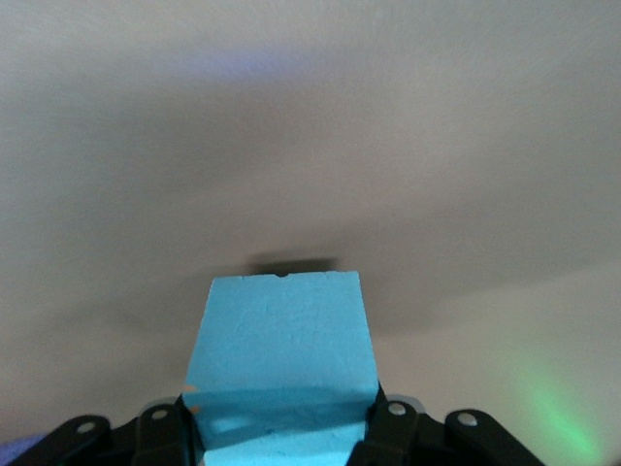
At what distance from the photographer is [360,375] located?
0.121 meters

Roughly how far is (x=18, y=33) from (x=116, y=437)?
0.434 feet

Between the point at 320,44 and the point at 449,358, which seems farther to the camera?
the point at 449,358

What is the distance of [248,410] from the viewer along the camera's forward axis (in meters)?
0.118

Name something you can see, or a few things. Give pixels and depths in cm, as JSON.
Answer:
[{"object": "light blue block", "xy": [281, 340], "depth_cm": 13.3}]

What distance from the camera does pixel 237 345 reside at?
132 millimetres

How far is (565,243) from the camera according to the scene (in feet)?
0.601

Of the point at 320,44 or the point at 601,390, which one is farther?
the point at 601,390

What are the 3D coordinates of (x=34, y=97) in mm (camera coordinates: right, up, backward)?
(-100, 49, -134)

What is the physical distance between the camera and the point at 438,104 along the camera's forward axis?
0.144m

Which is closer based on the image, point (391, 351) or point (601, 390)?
point (391, 351)

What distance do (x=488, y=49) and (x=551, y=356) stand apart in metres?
0.191

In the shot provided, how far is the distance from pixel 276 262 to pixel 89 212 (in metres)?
0.083

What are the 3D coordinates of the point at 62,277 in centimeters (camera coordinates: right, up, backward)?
(-11.8, -2.0, -17.6)

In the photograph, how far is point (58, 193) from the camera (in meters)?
0.154

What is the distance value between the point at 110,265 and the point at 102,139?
6.1cm

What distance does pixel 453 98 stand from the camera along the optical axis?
143mm

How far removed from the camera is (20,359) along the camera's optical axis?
0.204 m
